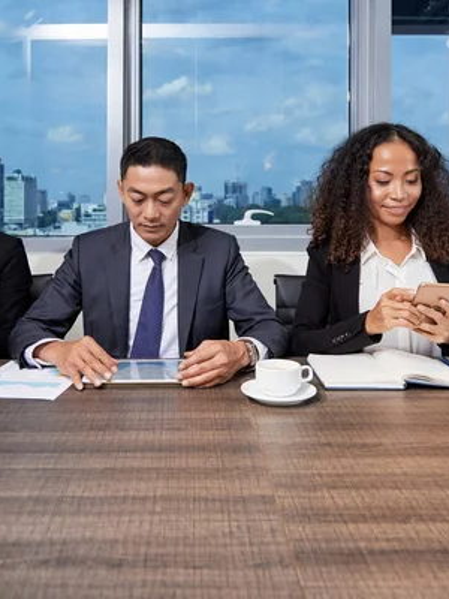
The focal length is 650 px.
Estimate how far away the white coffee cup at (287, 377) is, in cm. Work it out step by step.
Edges: (255, 377), (312, 377)
Actual size ≈ 11.5 cm
Apparent size = 312 - 255 = 57 px
Depth = focal length × actual size / apparent size = 650 × 11.5 / 57 = 131.1 cm
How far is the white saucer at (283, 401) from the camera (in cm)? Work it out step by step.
Edges: (240, 390), (317, 395)
Actual size ≈ 15.4 cm
Apparent size = √((317 - 240)² + (395 - 390)²) = 77 px
Depth = focal length × actual size / apparent size = 650 × 15.4 / 77 = 130.0 cm
